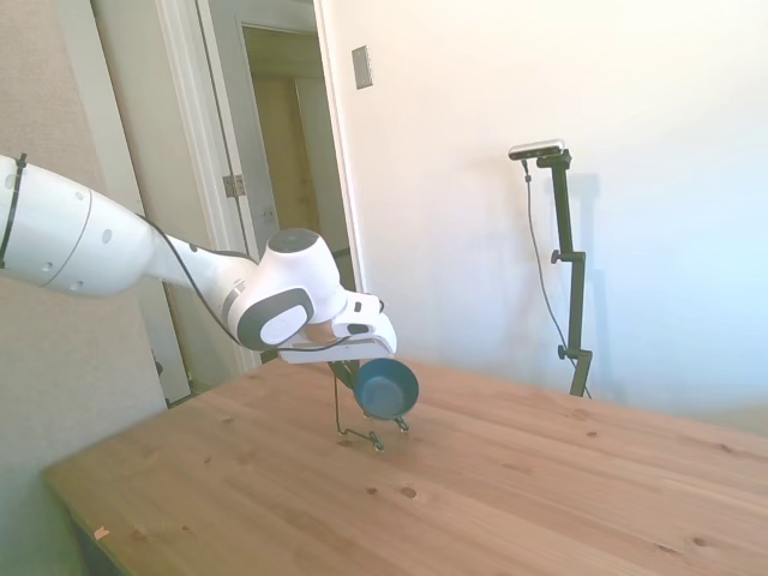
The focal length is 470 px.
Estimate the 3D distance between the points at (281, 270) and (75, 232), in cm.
24.6
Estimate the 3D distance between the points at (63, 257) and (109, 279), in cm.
4.8
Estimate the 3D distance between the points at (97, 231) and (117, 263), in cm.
3.6
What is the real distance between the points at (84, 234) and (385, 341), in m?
0.440
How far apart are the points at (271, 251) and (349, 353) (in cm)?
23.8
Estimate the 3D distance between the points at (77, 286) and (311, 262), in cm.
27.0
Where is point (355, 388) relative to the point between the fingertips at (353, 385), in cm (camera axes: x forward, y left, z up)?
-1.4, -0.5, -0.1
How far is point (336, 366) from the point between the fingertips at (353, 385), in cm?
7.5
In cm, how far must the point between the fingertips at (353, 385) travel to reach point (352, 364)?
8.0
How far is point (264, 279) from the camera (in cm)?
62.8
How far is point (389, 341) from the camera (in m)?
0.754
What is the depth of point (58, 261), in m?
0.433
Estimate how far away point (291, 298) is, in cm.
63.2
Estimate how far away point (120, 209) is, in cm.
48.8
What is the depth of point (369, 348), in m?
0.775
